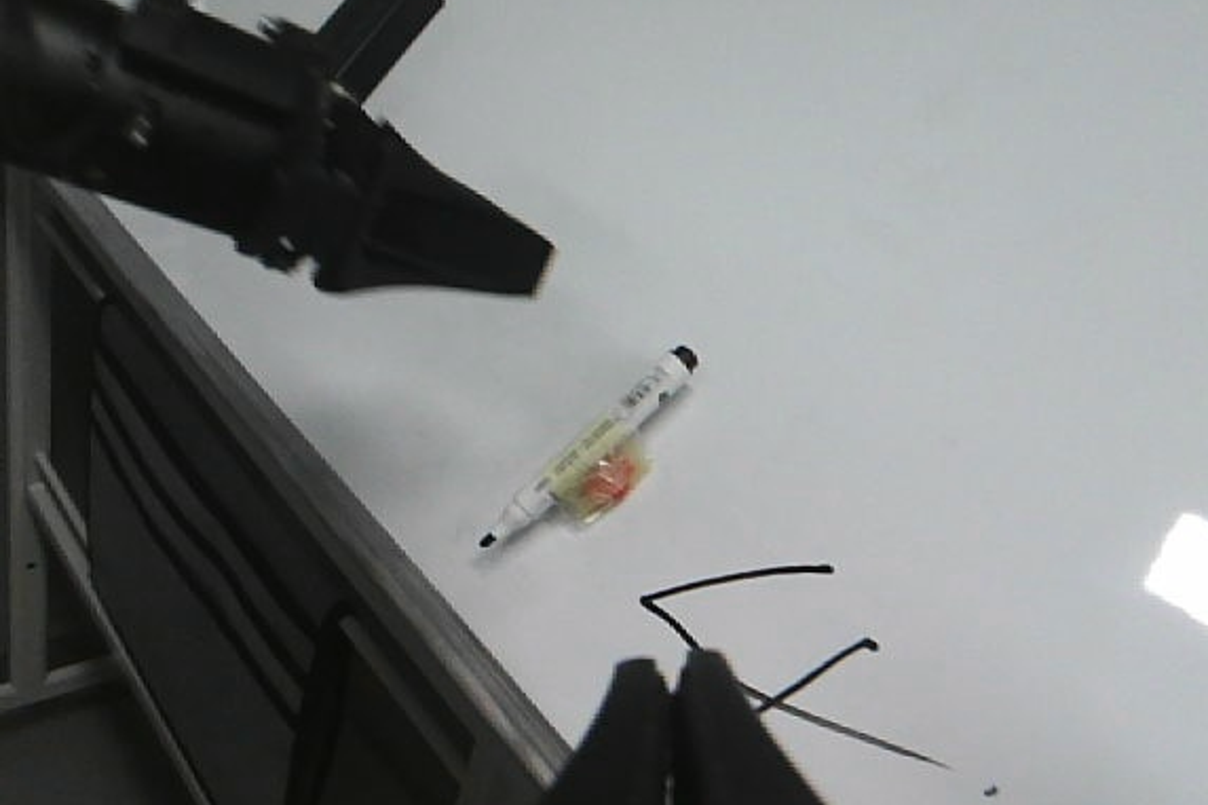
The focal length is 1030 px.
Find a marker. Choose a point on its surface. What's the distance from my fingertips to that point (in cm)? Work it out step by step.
Where the fingertips would meet: pixel (690, 732), depth ≈ 11.7 cm
Marker: pixel (564, 472), depth ≈ 46.2 cm
Forward = object depth - fingertip depth = 46.2 - 11.7 = 34.5 cm
Right of the fingertips ≈ -5.4 cm
Down from the fingertips ≈ -2.3 cm
Distance = sqrt(forward^2 + right^2 + down^2) = sqrt(34.5^2 + (-5.4)^2 + (-2.3)^2) = 35.0 cm
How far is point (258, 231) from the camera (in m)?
0.305
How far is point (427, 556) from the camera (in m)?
0.489
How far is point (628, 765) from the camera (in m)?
0.087
